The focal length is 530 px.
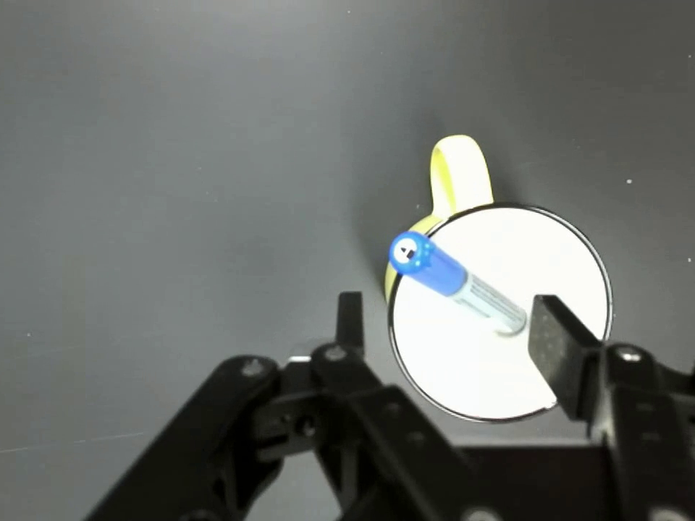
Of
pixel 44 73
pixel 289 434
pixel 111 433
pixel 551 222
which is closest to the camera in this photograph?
pixel 289 434

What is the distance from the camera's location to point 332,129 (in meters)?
0.303

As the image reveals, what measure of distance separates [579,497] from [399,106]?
0.828 feet

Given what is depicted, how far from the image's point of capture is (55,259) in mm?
311

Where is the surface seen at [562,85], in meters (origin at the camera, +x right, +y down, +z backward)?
(0.122, -0.099, -0.301)

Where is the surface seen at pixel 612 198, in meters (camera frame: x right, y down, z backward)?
(0.155, -0.036, -0.309)

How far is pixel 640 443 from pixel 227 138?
266 mm

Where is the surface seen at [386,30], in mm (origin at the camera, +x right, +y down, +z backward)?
(22, -129, -297)

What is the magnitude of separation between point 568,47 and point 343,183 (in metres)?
0.148

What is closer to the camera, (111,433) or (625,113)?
(625,113)

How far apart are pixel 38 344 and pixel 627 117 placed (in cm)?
36.8

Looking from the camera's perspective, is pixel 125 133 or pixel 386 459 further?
pixel 125 133

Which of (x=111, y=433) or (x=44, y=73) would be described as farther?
(x=111, y=433)

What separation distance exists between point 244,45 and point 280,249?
0.378 feet

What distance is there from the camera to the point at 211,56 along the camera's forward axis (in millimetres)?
298

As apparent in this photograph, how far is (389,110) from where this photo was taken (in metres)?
0.302

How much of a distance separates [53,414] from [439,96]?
0.296 m

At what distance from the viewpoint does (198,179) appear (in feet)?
1.004

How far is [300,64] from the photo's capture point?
29.9 cm

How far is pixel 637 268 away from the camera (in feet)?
1.032

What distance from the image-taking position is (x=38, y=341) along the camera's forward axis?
31.7 centimetres

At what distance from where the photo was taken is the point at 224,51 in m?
0.297

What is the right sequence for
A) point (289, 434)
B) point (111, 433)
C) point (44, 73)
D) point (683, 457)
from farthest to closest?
point (111, 433)
point (44, 73)
point (289, 434)
point (683, 457)
